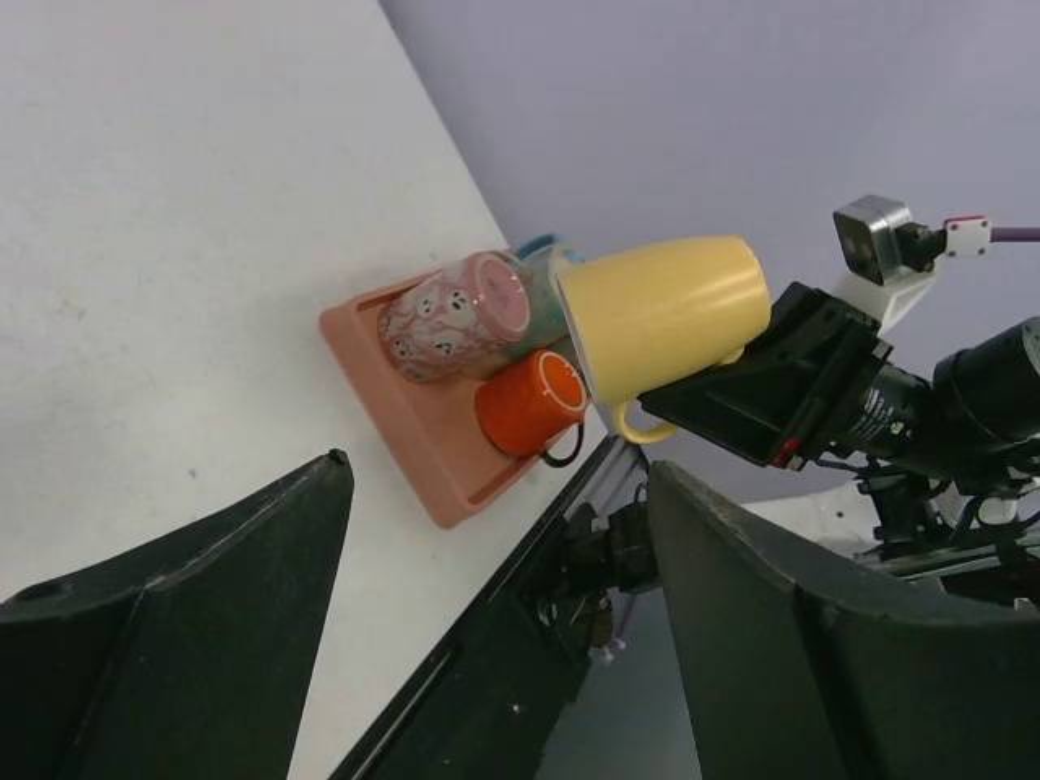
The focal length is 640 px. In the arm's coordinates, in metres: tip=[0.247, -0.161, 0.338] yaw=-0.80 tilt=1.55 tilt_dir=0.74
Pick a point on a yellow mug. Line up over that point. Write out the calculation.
Yellow mug: at (658, 312)
Going straight down, the gripper lands at: (11, 675)
Gap right in the picture ≈ 0.118 m
Gap up in the picture ≈ 0.145 m
Picture right, in the arm's axes = (cos(yaw), sin(yaw)) = (cos(-0.80), sin(-0.80)) = (0.697, -0.717)
Picture up, in the arm's axes = (-sin(yaw), cos(yaw)) = (0.717, 0.697)
Move = gap right × picture right + gap up × picture up = 0.118 × (0.697, -0.717) + 0.145 × (0.717, 0.697) = (0.186, 0.016) m
Goal = tip + move = (0.247, -0.161) + (0.186, 0.016) = (0.433, -0.145) m
Length of the move = √(0.186² + 0.016²) = 0.187 m
Lined up already (within 0.02 m)? 0.187 ≥ 0.02, so no
